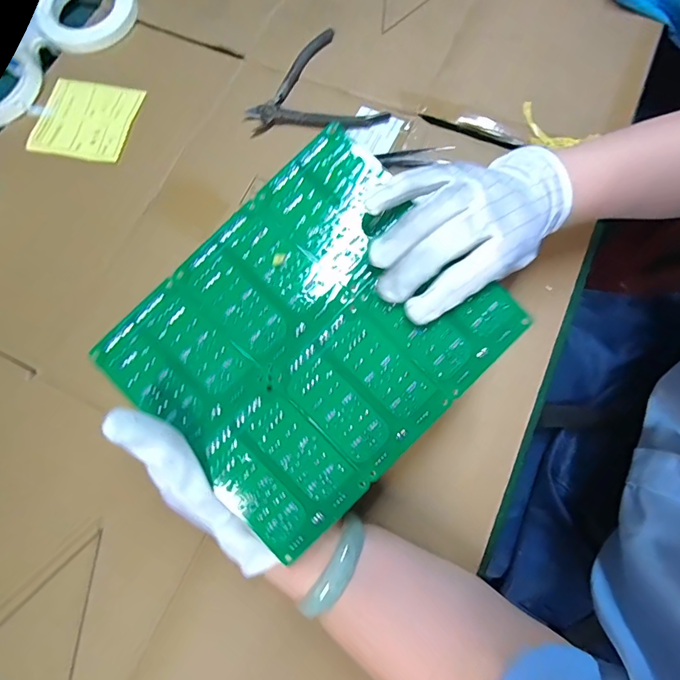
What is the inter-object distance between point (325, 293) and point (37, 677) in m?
0.474

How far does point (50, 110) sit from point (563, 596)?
76.0 cm

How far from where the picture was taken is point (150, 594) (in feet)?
1.090

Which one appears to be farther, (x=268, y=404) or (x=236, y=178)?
(x=236, y=178)

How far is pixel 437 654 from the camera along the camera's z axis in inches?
10.58

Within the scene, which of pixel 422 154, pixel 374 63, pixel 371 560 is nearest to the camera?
pixel 371 560

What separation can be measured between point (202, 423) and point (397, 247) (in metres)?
0.156

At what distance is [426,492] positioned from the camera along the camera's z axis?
1.110 feet

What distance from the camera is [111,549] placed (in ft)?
1.107

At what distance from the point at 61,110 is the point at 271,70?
0.775 ft

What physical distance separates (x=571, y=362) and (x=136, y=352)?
1.395 feet

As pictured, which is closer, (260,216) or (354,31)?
(260,216)

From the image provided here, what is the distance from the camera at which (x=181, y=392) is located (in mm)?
257

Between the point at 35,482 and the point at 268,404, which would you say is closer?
the point at 268,404

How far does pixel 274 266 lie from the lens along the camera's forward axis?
261 millimetres

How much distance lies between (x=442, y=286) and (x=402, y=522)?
7.42 inches

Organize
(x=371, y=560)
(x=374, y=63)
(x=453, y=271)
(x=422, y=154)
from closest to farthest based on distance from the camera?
(x=453, y=271)
(x=371, y=560)
(x=422, y=154)
(x=374, y=63)

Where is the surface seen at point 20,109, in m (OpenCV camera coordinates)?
(-0.345, -0.249, 0.457)

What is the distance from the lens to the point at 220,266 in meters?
0.260

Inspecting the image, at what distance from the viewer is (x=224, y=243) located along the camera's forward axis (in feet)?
0.856

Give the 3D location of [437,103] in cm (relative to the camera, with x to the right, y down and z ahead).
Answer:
(10.2, -24.9, 44.5)

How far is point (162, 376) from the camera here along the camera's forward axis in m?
0.258

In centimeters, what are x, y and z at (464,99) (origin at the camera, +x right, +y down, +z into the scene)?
(13.1, -25.3, 44.6)
